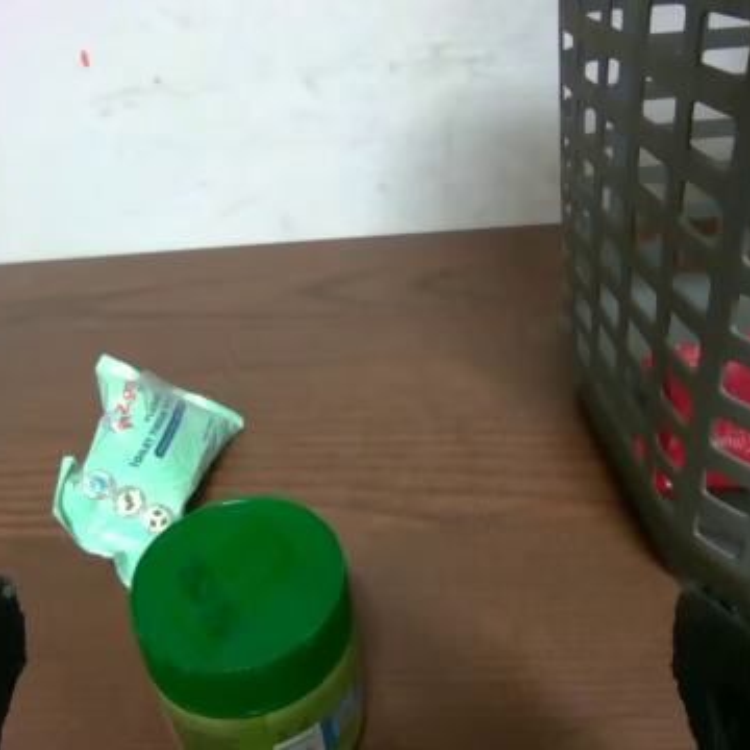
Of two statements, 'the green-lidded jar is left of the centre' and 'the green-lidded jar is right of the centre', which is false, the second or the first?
The second.

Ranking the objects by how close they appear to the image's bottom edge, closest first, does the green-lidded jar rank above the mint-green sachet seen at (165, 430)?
Yes.

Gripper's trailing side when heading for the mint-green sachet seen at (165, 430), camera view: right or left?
Right.

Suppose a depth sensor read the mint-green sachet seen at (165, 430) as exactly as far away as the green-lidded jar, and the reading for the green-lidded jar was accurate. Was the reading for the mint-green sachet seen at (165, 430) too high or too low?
Too low.

